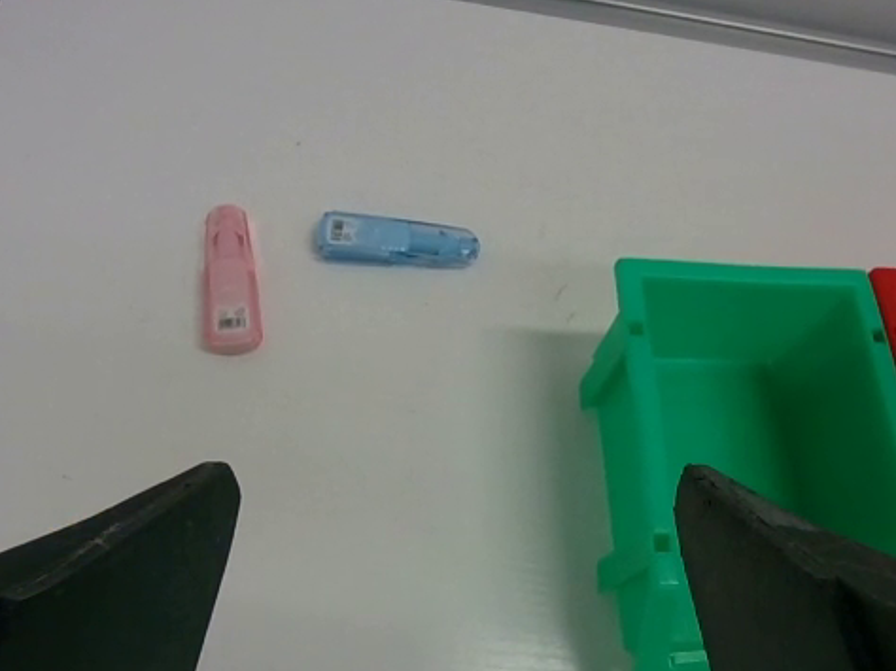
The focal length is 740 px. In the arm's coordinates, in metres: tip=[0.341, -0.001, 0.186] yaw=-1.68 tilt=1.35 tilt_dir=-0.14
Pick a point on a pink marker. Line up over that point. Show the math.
Pink marker: at (231, 273)
Spot straight below the gripper: (416, 632)
Offset right in the image ≈ -0.098 m
Offset up in the image ≈ 0.167 m
Image right, in the arm's axes = (cos(yaw), sin(yaw)) = (cos(-1.68), sin(-1.68)) = (-0.109, -0.994)
Image up, in the arm's axes = (-sin(yaw), cos(yaw)) = (0.994, -0.109)
Move = offset right × image right + offset up × image up = -0.098 × (-0.109, -0.994) + 0.167 × (0.994, -0.109) = (0.177, 0.079) m
Target = tip + move = (0.341, -0.001) + (0.177, 0.079) = (0.518, 0.078) m
Distance to move = √(0.177² + 0.079²) = 0.194 m
Already lined up (within 0.02 m)? 0.194 ≥ 0.02, so no
